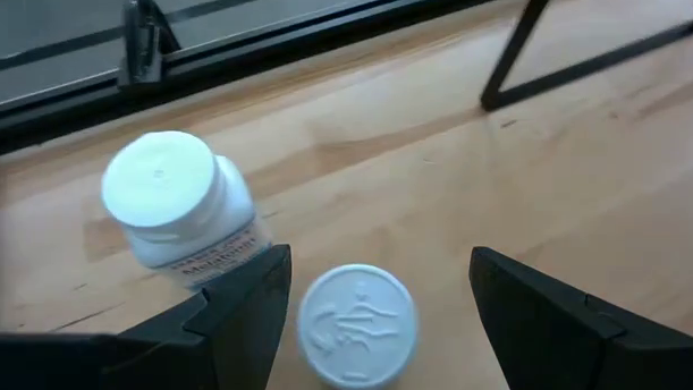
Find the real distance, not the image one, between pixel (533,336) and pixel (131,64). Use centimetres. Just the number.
25
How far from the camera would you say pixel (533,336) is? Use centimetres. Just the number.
8
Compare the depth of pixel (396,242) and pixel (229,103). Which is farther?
pixel (229,103)
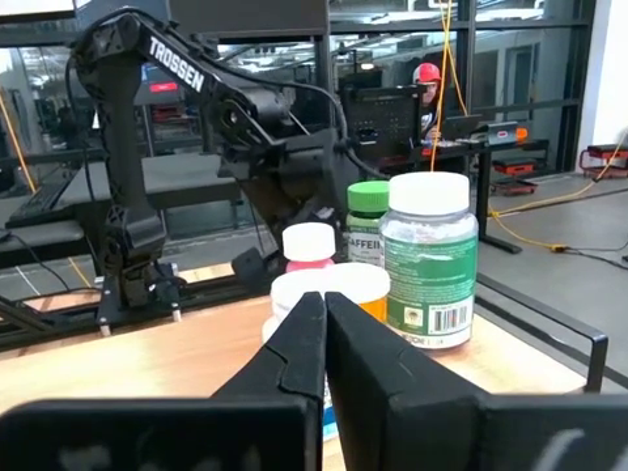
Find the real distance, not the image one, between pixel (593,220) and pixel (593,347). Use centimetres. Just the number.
386
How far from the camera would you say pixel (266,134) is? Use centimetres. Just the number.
46
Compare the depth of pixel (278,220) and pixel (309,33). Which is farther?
pixel (309,33)
